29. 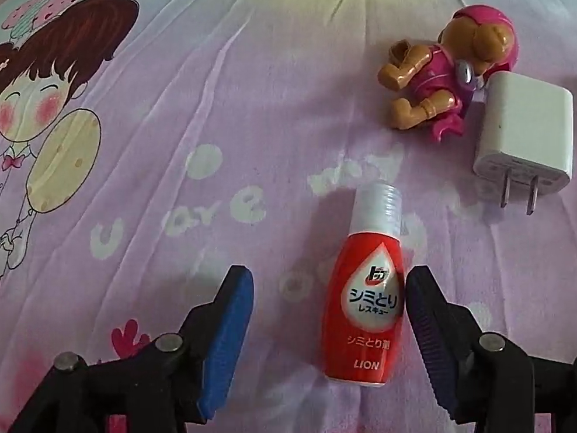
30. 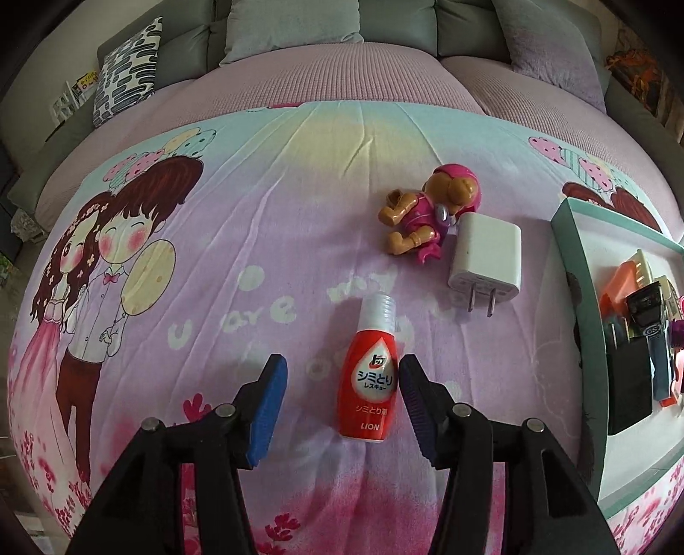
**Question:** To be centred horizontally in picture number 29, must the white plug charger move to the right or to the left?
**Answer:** Left.

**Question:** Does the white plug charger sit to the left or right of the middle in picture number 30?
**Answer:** Right.

